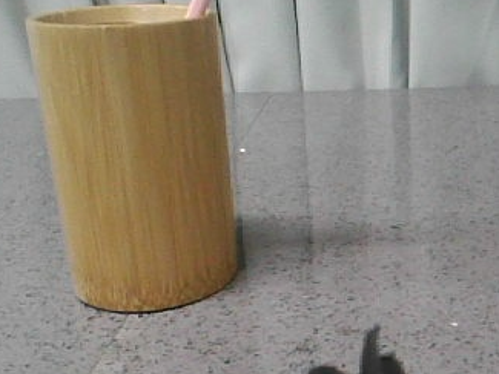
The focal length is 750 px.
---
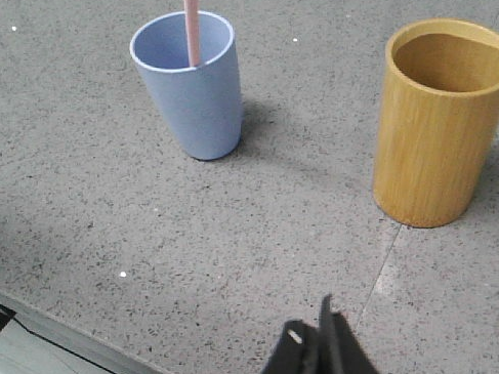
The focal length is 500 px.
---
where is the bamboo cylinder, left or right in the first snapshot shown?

Left

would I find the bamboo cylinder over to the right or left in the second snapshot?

Right

